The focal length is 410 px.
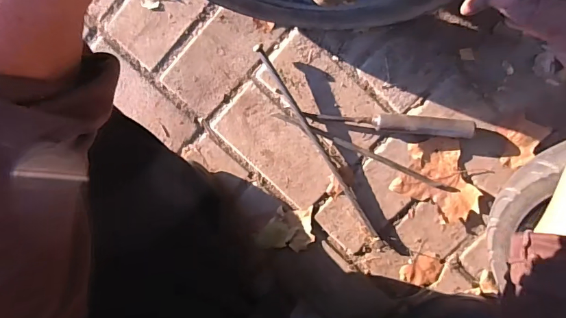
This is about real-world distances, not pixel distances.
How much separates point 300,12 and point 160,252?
351 mm

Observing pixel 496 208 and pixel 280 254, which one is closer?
pixel 496 208

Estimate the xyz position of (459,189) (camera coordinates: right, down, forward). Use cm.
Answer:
(25.5, 4.4, 58.8)

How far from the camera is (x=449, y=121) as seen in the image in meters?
0.55

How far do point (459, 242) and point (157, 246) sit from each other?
474mm

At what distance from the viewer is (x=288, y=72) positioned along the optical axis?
0.57 m

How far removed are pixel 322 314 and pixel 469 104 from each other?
1.235ft

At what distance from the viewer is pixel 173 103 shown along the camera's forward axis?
23.06 inches

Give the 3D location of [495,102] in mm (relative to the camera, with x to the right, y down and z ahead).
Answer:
(292, -78, 561)

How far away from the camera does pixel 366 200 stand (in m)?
0.60

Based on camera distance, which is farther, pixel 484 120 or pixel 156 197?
pixel 484 120

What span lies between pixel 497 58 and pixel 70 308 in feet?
1.86

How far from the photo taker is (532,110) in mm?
562

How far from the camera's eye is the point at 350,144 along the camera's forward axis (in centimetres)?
57.8

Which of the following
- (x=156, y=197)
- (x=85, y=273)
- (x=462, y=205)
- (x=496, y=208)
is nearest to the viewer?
(x=85, y=273)

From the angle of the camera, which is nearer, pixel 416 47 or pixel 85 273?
pixel 85 273

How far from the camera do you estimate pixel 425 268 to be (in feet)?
2.01

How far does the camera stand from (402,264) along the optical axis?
0.62 meters

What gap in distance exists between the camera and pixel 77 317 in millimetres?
226

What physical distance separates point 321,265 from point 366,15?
1.186 ft

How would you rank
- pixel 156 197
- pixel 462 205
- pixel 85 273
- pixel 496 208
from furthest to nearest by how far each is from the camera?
1. pixel 462 205
2. pixel 496 208
3. pixel 156 197
4. pixel 85 273

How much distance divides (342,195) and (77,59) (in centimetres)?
47.1

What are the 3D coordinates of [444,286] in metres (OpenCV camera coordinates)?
(0.245, 0.193, 0.619)
